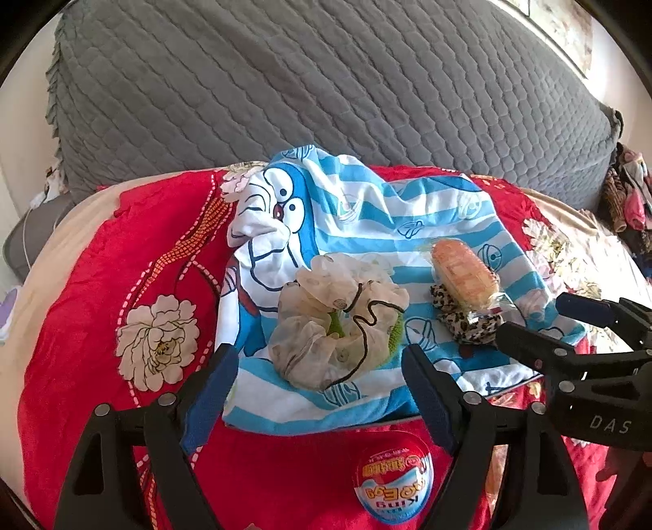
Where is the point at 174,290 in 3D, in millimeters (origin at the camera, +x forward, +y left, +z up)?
(214, 143, -10)

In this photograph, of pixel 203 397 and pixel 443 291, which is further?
pixel 443 291

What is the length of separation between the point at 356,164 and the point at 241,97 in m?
0.297

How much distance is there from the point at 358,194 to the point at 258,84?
0.321 metres

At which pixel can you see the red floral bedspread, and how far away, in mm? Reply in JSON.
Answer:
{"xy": [122, 285], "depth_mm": 201}

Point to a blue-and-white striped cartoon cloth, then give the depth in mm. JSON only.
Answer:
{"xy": [367, 220], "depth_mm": 271}

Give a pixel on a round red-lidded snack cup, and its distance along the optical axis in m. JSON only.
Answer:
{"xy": [393, 477], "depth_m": 0.109}

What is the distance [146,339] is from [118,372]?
0.043 meters

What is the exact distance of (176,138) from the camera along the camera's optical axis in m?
0.377

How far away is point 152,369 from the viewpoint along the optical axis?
0.541 feet

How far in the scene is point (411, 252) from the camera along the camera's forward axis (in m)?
0.274

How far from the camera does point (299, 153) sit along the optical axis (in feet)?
0.764

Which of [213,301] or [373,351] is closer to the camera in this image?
[373,351]

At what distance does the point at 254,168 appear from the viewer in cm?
37.4

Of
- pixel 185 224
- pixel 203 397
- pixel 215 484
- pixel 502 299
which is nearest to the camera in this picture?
pixel 203 397

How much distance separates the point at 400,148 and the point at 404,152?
0.013 metres

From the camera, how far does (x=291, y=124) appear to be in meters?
0.413

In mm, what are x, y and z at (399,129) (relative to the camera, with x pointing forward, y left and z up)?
(440, -161, 313)

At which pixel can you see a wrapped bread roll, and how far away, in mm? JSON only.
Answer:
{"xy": [462, 275], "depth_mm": 191}

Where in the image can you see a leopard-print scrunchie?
(464, 326)

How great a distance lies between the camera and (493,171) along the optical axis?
0.519 m

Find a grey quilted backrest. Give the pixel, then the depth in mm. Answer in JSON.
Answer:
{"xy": [326, 90], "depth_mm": 373}

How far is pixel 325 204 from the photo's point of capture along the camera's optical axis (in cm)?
24.5
